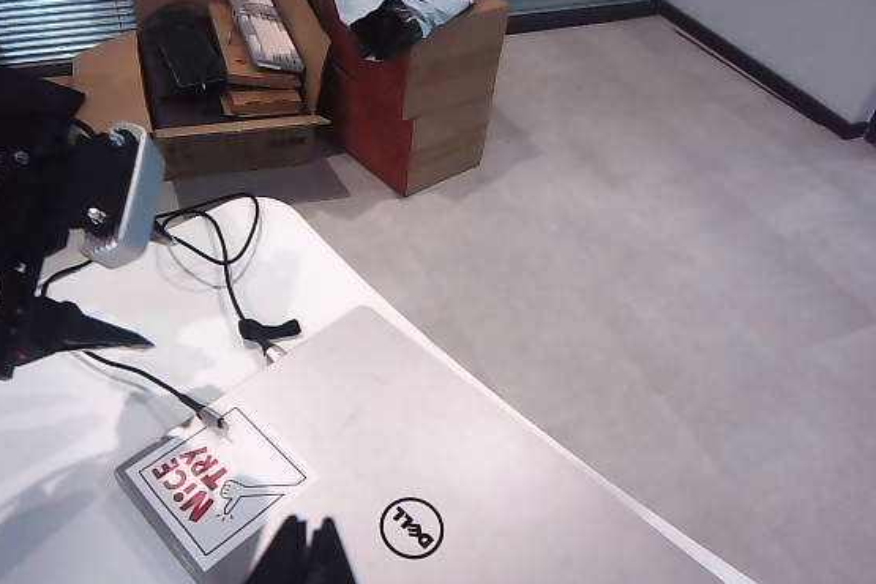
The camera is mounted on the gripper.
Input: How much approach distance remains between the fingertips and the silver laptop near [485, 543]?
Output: 23 centimetres.
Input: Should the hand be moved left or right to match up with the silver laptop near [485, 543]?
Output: Right.
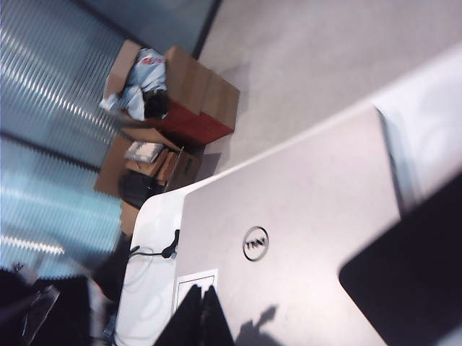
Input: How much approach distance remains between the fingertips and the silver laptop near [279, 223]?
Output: 21 centimetres.
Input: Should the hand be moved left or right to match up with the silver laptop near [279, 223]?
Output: Right.
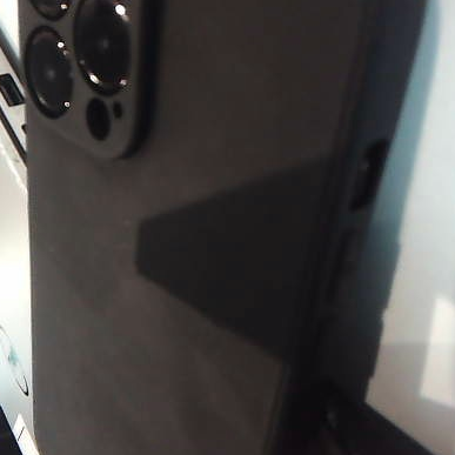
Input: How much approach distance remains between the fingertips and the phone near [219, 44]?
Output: 1 centimetre.
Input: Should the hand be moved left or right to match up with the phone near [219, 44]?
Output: Right.
